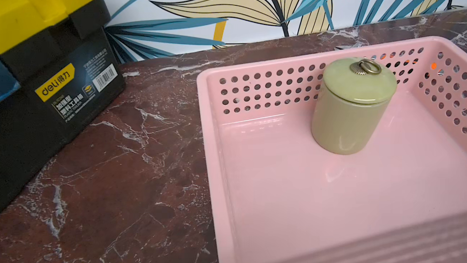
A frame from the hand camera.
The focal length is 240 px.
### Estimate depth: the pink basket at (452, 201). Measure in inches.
10.9 in

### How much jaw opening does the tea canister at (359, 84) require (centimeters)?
7.3 cm

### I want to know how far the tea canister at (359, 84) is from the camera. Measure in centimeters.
25.4 cm

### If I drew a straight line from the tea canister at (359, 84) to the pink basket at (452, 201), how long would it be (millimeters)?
168 mm

